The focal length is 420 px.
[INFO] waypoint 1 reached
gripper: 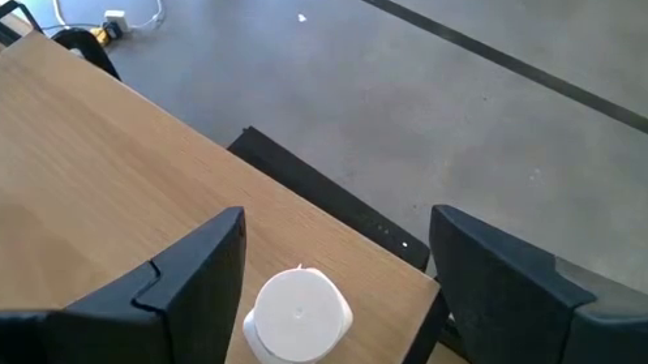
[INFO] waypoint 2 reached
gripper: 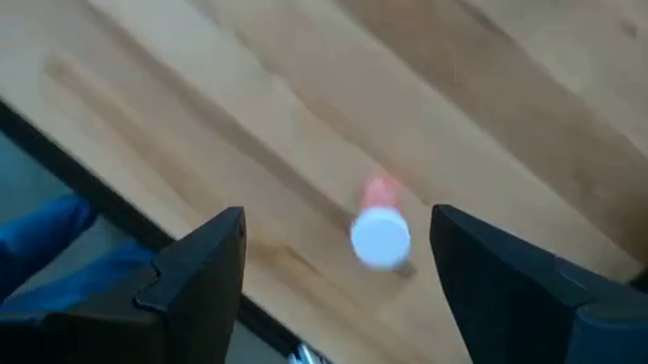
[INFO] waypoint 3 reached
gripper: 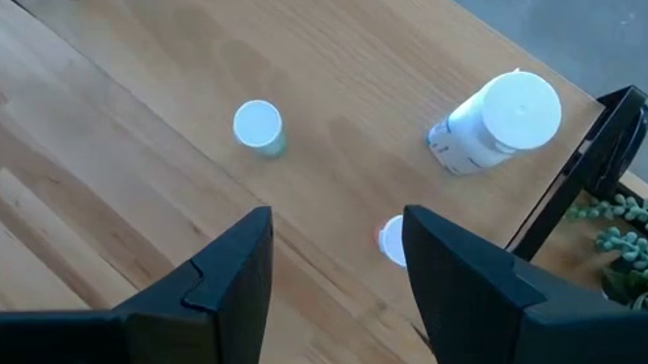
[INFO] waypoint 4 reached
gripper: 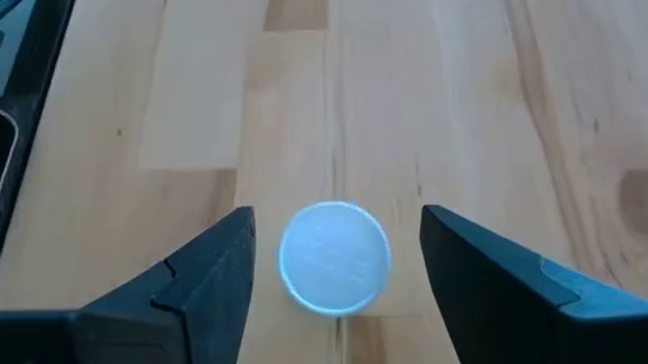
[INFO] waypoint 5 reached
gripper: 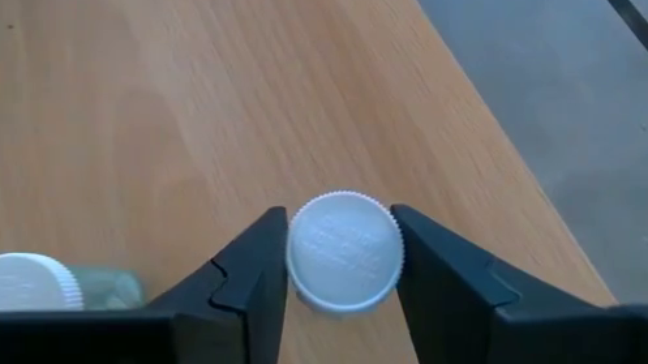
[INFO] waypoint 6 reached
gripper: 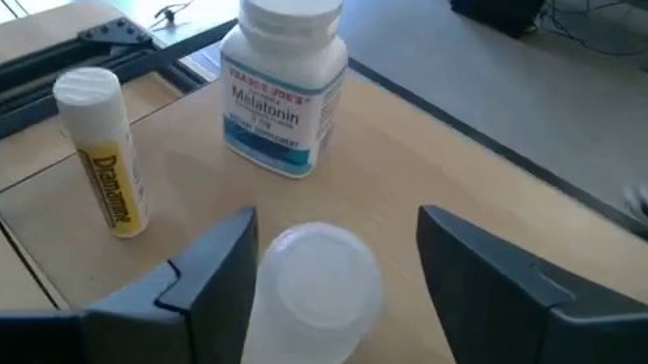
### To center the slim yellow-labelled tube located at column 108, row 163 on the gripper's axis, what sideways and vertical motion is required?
Adjust 0.077 m to the left and 0.002 m up.

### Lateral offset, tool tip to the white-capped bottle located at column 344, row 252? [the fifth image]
Best guess: 0.002 m to the left.

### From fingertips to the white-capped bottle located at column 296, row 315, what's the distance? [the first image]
About 0.091 m straight-line.

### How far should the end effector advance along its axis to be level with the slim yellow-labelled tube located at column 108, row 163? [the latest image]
About 0.036 m along the axis.

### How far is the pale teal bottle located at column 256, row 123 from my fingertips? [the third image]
roughly 0.131 m

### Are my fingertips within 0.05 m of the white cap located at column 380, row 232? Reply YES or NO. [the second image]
NO

